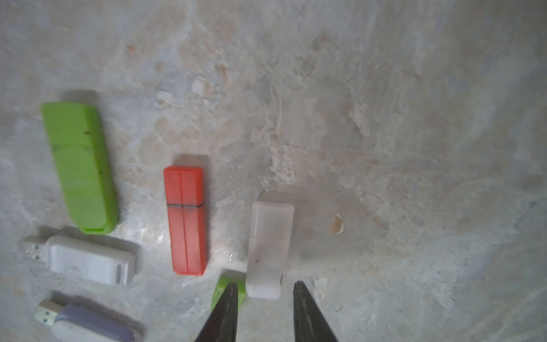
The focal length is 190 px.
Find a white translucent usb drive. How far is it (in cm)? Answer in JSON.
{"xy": [269, 248], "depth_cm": 10.2}
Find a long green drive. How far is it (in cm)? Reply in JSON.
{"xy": [79, 166], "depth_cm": 8.9}
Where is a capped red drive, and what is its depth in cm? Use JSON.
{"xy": [186, 220], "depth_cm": 9.6}
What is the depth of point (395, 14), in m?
0.081
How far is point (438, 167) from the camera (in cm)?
9.9
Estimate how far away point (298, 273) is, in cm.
11.6
